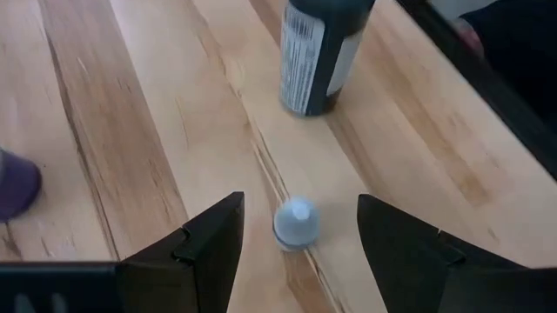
**Where along the depth axis is the dark bottle near [319, 54], counting from the camera? [cm]**
Approx. 11.5 centimetres.

**Say the depth of the point at [407, 129]. [cm]**
Approx. 16.0 centimetres.

**What depth does the camera see the point at [445, 261] at? [cm]**
Approx. 6.1 centimetres.

**So how far is the dark bottle near [319, 54] from the point at [445, 261]? [cm]**
Approx. 8.7 centimetres.

